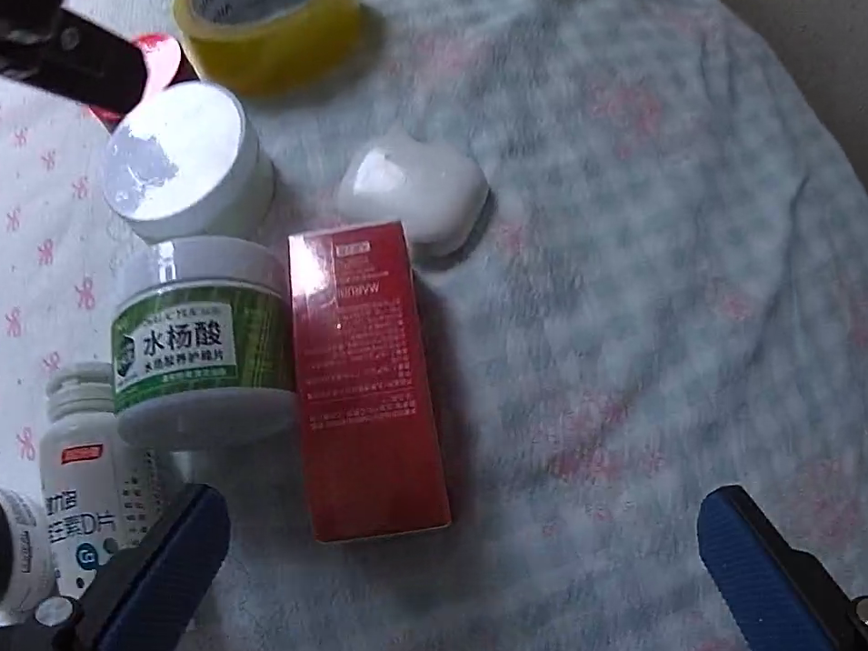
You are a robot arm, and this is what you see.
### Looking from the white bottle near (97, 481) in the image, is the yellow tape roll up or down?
Up

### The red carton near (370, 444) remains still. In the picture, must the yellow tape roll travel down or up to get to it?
Down

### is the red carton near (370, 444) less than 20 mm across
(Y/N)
N

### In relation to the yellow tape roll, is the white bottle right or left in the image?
Left

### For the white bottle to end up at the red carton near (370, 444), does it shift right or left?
Right

